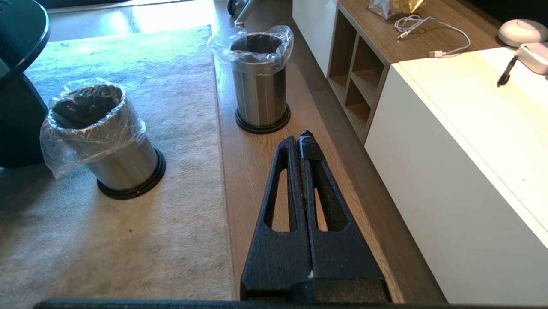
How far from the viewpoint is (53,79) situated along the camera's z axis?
1.359 m

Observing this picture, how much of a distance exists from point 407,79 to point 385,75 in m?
0.076

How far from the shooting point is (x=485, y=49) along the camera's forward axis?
0.694m

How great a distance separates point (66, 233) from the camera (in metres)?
0.833

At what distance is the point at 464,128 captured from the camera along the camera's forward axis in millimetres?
526

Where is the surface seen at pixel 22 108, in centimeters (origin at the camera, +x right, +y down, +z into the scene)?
(-78.7, -14.9, 85.2)

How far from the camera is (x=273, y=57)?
0.856 m

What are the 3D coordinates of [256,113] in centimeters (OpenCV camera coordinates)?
(-6.9, -16.0, 104.0)

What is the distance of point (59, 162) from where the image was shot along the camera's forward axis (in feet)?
2.362

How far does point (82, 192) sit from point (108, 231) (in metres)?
0.202

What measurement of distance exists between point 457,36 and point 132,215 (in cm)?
107.9

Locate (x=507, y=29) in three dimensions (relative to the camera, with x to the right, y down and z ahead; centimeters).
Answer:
(59.4, -32.2, 69.2)

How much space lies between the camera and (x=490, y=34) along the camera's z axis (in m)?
0.740

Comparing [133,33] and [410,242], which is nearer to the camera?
[410,242]

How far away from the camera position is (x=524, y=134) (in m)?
0.510

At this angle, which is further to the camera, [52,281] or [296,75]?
[296,75]

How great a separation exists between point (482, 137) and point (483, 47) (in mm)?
343

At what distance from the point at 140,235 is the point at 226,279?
11.85 inches

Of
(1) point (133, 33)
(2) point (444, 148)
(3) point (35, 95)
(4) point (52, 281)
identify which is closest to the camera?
(2) point (444, 148)

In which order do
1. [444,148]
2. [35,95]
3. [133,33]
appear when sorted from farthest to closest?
[133,33]
[35,95]
[444,148]

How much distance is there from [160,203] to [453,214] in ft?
2.662

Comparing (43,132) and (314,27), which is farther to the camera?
(314,27)

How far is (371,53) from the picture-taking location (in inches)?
33.49
